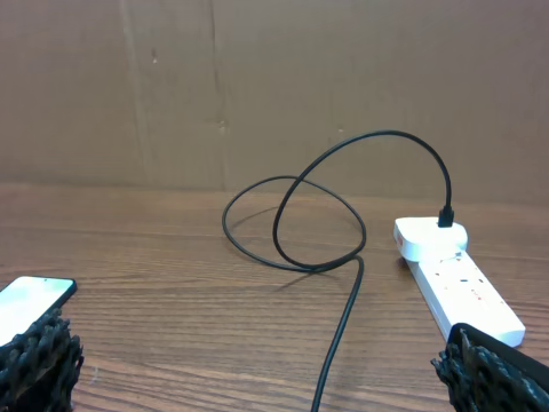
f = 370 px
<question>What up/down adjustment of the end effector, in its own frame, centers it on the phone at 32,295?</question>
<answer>You'd move 17.8 cm down.</answer>
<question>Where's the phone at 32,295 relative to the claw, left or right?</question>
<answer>Looks like left.</answer>
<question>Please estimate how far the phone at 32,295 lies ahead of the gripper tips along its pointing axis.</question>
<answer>Estimated 24.1 cm.</answer>
